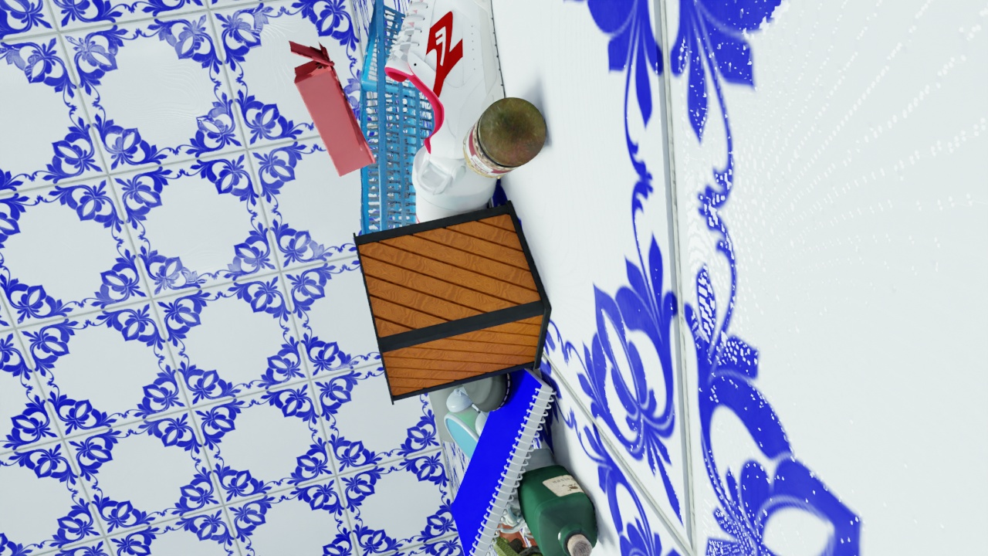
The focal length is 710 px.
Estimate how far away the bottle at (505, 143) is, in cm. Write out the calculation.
Opposite edges: (463, 140), (546, 139)
True size: about 7.3 cm
Size in pixels = sqrt((546 - 463)^2 + (140 - 139)^2) = 83 px
Distance = focal length * true size / size in pixels = 710 * 7.3 / 83 = 62.4 cm
